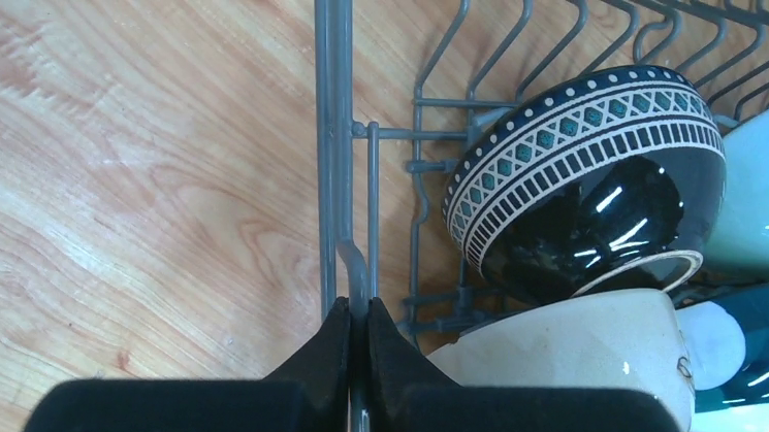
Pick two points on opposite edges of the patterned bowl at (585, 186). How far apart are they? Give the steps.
Real size ≈ 7.5 cm
Edge pixels: (571, 80), (594, 291)
Size in pixels = √((594 - 571)² + (291 - 80)²) = 212 px
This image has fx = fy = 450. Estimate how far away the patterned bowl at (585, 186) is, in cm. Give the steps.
Distance from the camera = focal length × real size / size in pixels = 450 × 7.5 / 212 = 15.9 cm
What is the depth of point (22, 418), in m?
0.186
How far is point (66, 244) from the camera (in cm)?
17.9
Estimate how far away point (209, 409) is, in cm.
3.3
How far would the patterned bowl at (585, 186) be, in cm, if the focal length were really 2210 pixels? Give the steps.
Distance from the camera = focal length × real size / size in pixels = 2210 × 7.5 / 212 = 78.2 cm
